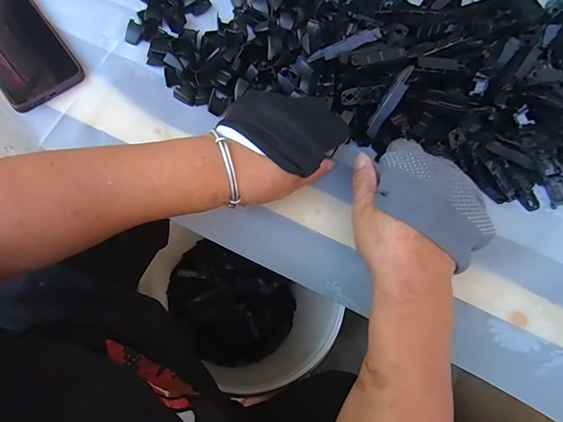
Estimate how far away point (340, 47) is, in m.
0.338
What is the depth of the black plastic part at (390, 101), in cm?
33.1
